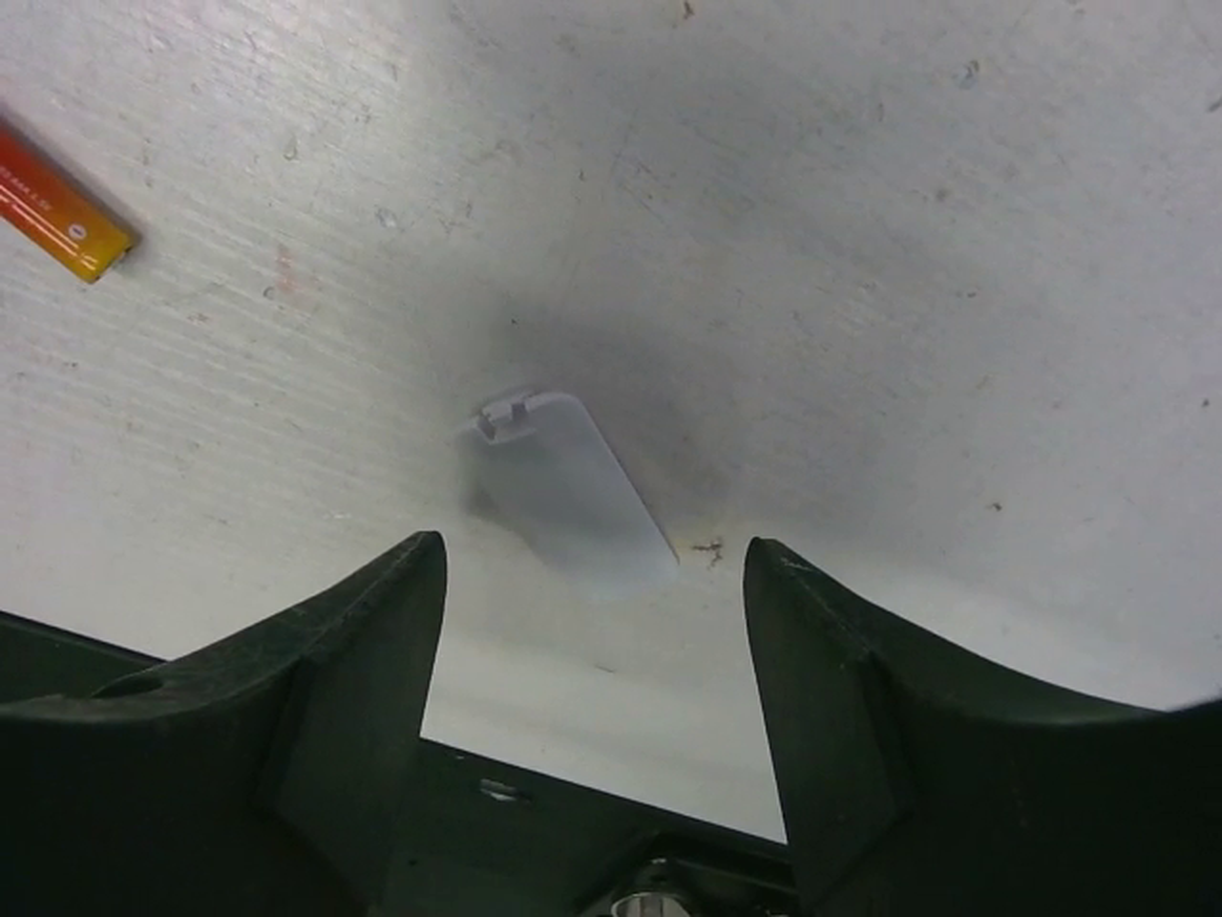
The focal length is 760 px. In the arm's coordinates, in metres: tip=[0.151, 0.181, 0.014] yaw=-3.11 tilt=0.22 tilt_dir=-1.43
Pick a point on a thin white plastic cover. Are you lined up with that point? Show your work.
Thin white plastic cover: pixel (537, 449)
Spot straight below the gripper: (594, 502)
Gap right in the image ≈ -0.012 m
Gap up in the image ≈ 0.014 m
Image right, in the arm's axes = (cos(yaw), sin(yaw)) = (cos(-3.11), sin(-3.11)) = (-1.000, -0.032)
Image up, in the arm's axes = (-sin(yaw), cos(yaw)) = (0.032, -1.000)
Move = gap right · image right + gap up · image up = -0.012 · (-1.000, -0.032) + 0.014 · (0.032, -1.000) = (0.012, -0.014) m
New position = tip + move = (0.151, 0.181) + (0.012, -0.014) = (0.163, 0.167) m
Distance to move = √(0.012² + (-0.014)²) = 0.018 m
Lined up (within 0.02 m)? 0.018 < 0.02, so yes
